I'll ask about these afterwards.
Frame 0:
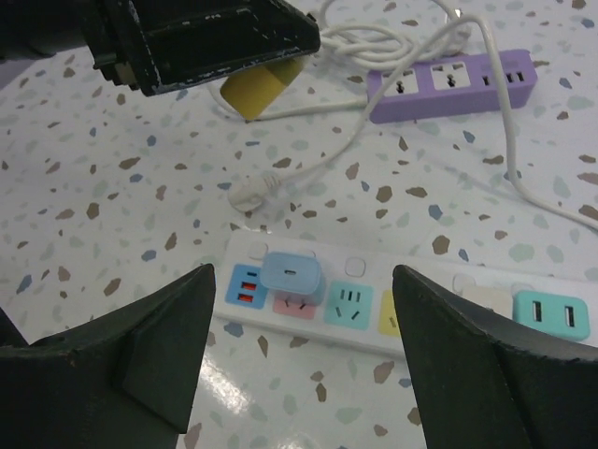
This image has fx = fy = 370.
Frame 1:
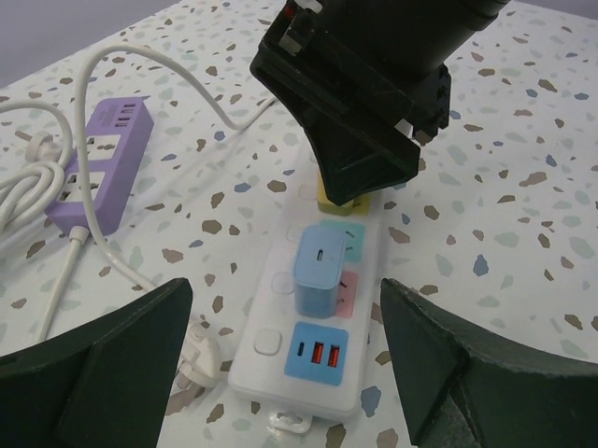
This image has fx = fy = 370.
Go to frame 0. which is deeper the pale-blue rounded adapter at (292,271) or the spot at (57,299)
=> spot at (57,299)
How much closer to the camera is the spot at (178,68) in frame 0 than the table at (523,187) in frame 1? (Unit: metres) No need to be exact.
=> 0.16
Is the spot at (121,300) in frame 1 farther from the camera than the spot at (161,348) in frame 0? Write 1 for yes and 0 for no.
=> 1
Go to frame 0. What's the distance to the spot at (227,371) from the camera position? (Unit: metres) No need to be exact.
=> 0.31
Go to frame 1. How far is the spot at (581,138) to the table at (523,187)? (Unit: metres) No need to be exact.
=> 0.10
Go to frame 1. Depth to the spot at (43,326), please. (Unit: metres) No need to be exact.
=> 0.26
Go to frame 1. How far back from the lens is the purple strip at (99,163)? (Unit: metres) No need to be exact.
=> 0.33
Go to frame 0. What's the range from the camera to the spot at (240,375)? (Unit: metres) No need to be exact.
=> 0.31
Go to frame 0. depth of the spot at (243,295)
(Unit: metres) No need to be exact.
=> 0.30
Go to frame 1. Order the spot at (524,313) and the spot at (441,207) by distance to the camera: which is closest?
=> spot at (524,313)
